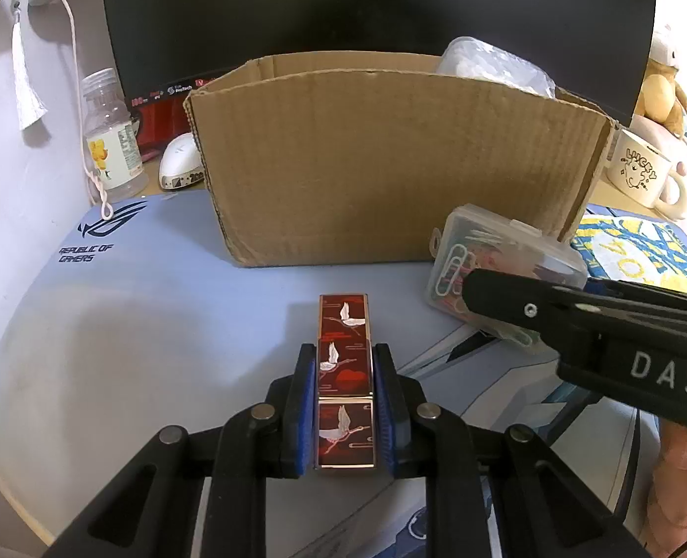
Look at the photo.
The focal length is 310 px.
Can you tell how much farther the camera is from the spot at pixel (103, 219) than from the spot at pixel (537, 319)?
Approx. 14.8 cm.
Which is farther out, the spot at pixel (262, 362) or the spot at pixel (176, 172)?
The spot at pixel (176, 172).
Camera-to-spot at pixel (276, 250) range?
Approx. 16.4 cm.
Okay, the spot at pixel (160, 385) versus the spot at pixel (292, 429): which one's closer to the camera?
The spot at pixel (292, 429).
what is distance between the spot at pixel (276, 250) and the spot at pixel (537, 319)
Approx. 13.1 cm.
